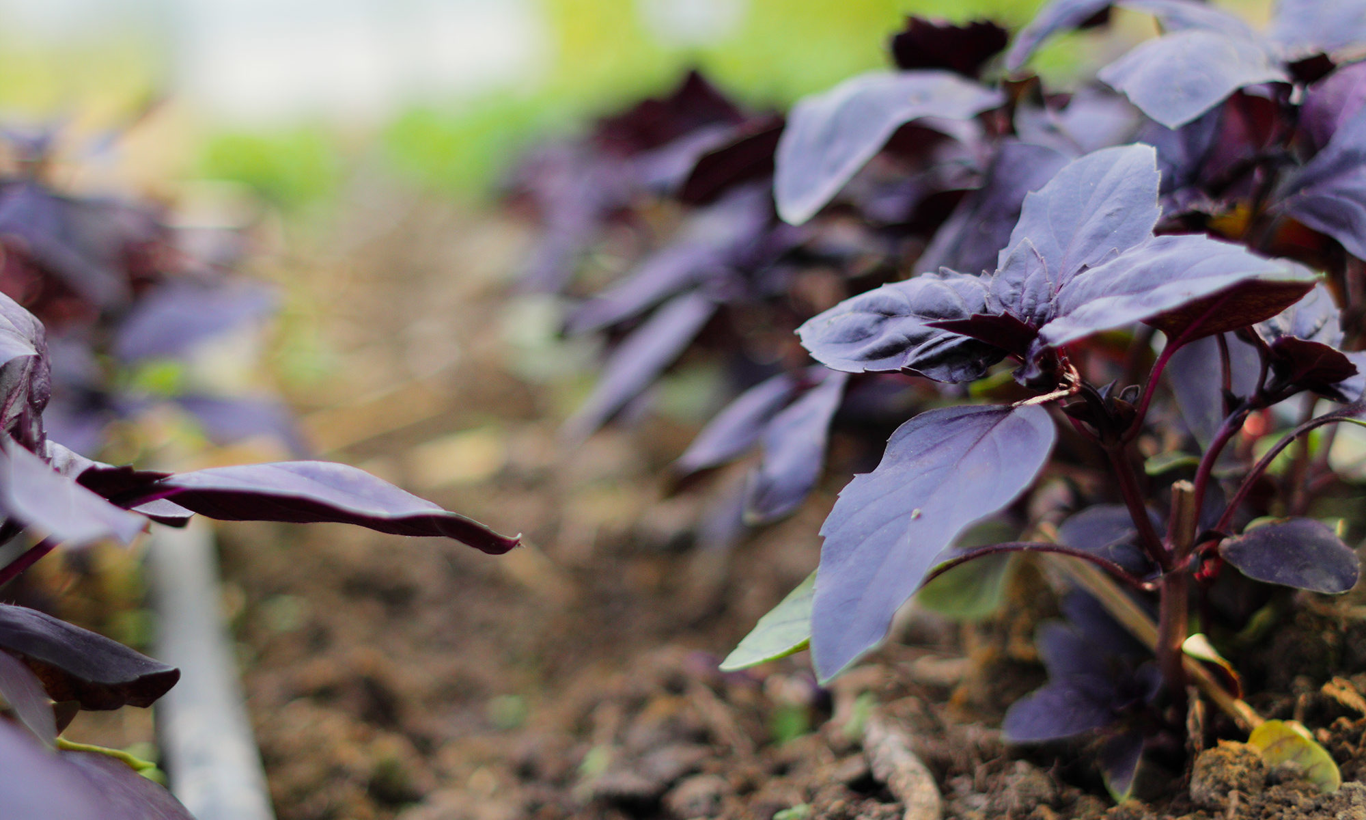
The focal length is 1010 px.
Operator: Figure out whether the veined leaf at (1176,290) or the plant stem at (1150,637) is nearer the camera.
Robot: the veined leaf
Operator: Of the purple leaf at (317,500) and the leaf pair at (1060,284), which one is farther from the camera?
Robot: the leaf pair
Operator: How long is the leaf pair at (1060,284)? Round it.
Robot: approximately 10 cm
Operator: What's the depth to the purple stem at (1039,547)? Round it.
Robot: approximately 21 cm
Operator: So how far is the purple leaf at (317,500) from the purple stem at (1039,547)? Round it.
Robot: approximately 14 cm
